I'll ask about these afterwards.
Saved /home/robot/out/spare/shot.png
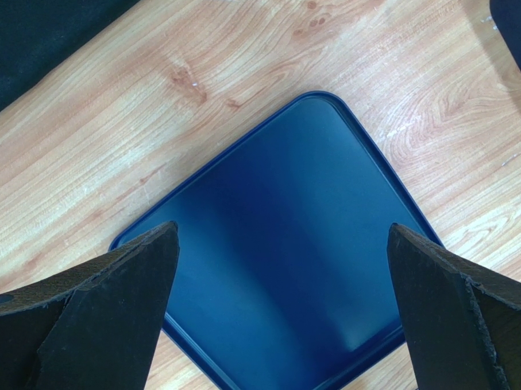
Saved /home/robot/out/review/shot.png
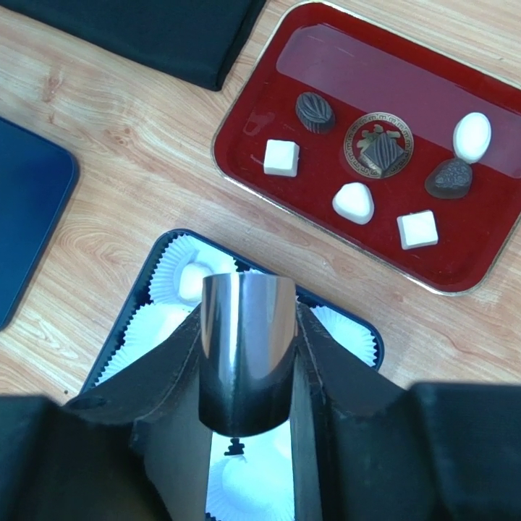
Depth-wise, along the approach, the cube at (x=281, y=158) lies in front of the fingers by 22 centimeters.
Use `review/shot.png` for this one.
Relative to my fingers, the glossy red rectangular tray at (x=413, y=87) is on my right.
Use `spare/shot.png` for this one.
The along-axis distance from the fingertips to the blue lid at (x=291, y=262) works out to 5 centimeters.
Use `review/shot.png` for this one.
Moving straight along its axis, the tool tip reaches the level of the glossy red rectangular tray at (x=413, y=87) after 27 centimeters.
